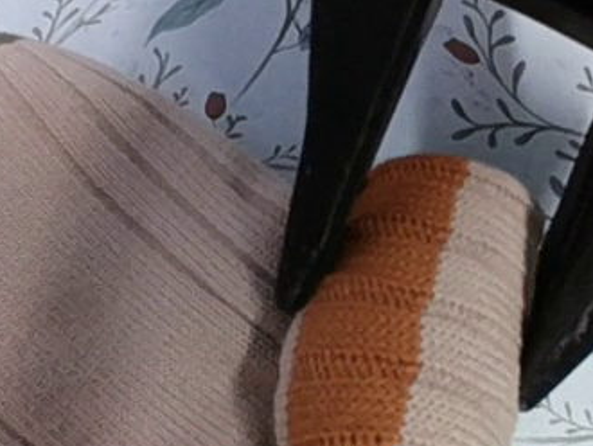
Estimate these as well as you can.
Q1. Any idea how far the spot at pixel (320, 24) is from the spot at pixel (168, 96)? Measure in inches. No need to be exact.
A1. 3

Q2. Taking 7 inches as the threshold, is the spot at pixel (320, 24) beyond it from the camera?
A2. No.

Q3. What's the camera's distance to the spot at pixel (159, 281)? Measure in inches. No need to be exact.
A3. 5

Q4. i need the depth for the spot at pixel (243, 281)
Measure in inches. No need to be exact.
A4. 5

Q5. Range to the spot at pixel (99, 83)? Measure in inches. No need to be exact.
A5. 5

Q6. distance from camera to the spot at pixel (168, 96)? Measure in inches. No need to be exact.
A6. 6

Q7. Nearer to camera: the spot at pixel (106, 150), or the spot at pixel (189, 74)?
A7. spot at pixel (106, 150)

